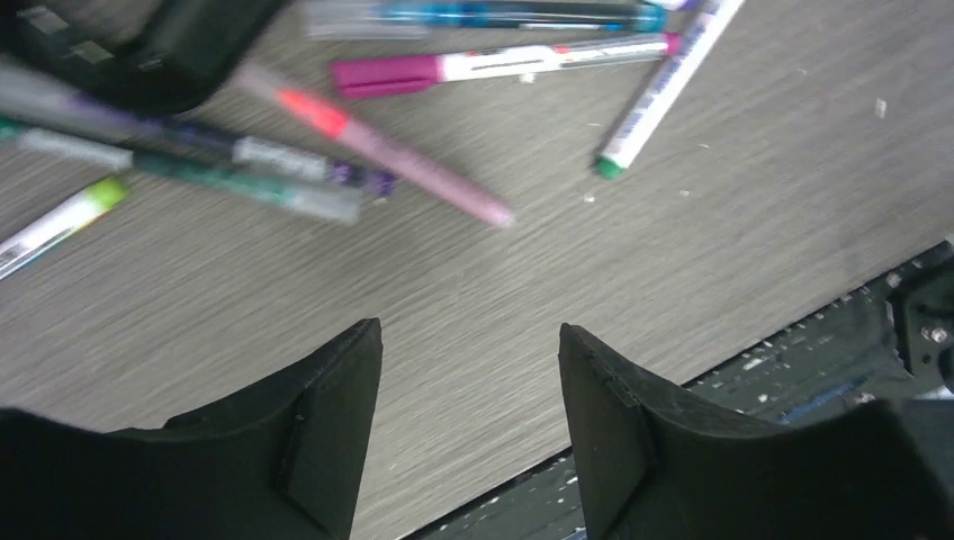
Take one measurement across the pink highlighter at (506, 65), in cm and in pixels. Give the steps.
True span ≈ 14.1 cm
Opposite edges: (334, 81), (677, 50)
Span in pixels = √((677 − 334)² + (81 − 50)²) = 344 px
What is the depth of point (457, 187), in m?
0.20
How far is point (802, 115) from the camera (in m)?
0.23
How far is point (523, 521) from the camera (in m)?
0.29
